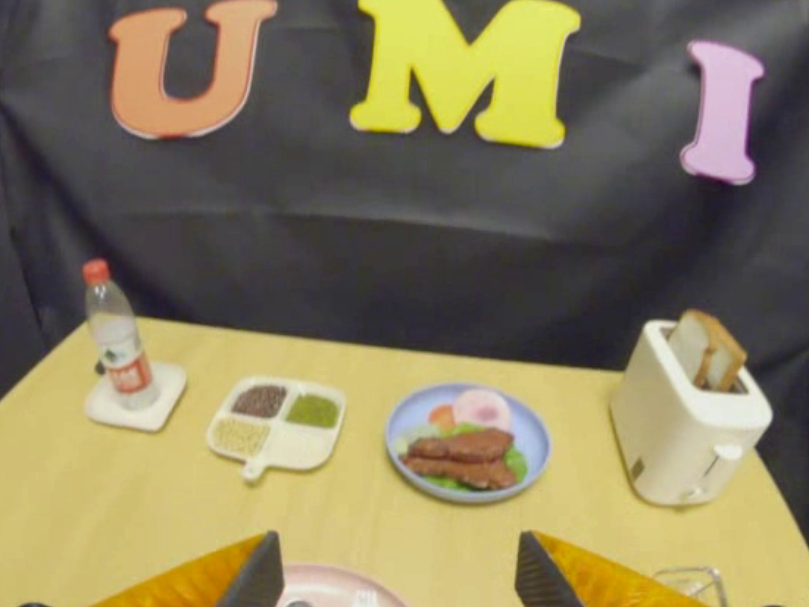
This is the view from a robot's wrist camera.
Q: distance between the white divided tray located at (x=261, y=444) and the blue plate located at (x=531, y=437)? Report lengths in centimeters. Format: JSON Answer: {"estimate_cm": 33.6}
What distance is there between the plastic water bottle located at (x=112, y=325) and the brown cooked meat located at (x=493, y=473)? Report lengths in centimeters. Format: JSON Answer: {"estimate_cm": 47.6}
